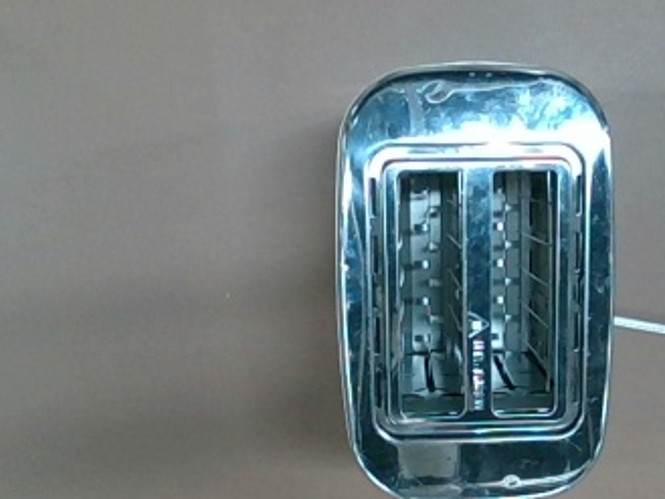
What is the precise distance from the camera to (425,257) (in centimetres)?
47.4

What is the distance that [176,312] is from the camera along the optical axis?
24.82 inches

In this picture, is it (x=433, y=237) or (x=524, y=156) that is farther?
(x=433, y=237)

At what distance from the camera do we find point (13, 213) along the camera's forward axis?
2.079 feet

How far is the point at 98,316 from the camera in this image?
636mm

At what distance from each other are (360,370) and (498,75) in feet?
0.59

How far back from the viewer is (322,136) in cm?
60.6

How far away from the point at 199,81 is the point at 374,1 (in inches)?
5.69

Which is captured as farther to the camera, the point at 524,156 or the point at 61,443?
the point at 61,443

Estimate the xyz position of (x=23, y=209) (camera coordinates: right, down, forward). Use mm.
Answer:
(-232, -30, 633)

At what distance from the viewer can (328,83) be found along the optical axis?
0.60 meters

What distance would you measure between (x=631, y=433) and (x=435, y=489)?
0.25 meters

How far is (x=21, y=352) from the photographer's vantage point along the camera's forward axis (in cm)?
64.5

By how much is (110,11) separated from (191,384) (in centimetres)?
28.8

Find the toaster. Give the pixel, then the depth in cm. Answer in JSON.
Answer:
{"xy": [473, 302], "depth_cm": 43.0}

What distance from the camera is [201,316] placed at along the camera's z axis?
0.63 metres

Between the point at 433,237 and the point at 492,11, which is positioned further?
the point at 492,11

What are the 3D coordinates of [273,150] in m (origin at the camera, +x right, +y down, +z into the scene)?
(-0.042, -0.074, 0.611)
